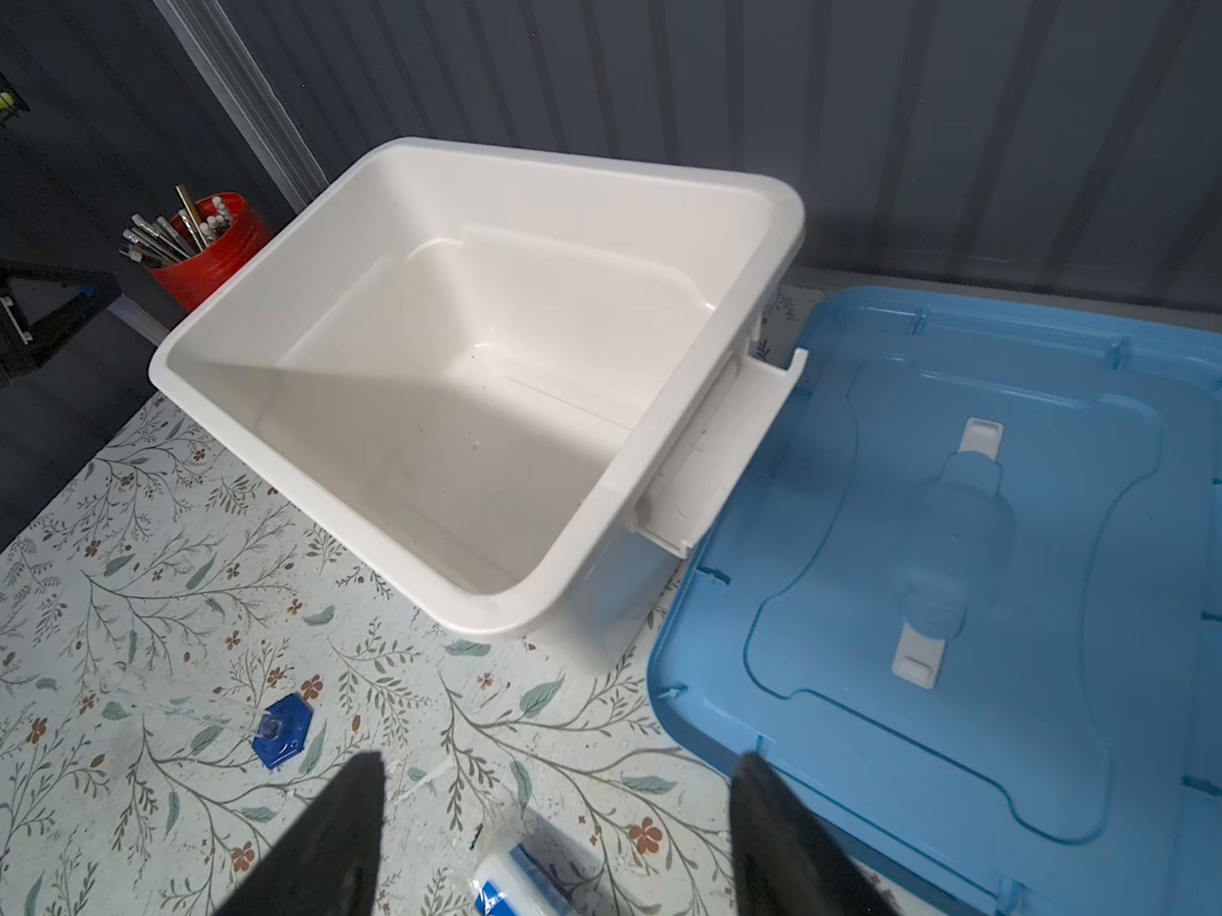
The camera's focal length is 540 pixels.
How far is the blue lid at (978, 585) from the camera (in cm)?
29.5
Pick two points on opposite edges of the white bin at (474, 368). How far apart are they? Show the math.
Real span ≈ 23.3 cm
Edges: (350, 549), (664, 166)
Span in pixels = √((664 − 350)² + (549 − 166)²) = 495 px
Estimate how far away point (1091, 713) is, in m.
0.250
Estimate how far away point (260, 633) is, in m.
0.422
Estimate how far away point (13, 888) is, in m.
0.371
